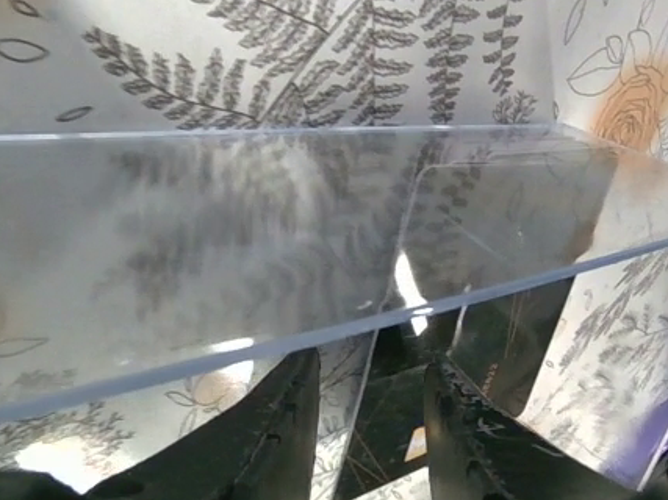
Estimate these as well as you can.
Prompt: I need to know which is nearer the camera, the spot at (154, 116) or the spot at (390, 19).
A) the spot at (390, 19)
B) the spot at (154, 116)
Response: B)

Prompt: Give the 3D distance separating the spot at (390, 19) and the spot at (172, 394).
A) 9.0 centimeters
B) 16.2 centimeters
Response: A)

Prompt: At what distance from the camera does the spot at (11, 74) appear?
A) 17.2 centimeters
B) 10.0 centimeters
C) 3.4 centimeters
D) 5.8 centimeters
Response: B)

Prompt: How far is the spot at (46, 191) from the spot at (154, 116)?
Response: 2.1 centimeters

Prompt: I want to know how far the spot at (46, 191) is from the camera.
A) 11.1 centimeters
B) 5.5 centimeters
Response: A)

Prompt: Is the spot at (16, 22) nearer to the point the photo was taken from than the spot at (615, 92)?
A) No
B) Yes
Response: B)

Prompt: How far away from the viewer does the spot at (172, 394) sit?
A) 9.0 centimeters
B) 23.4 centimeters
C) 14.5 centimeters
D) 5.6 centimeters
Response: C)

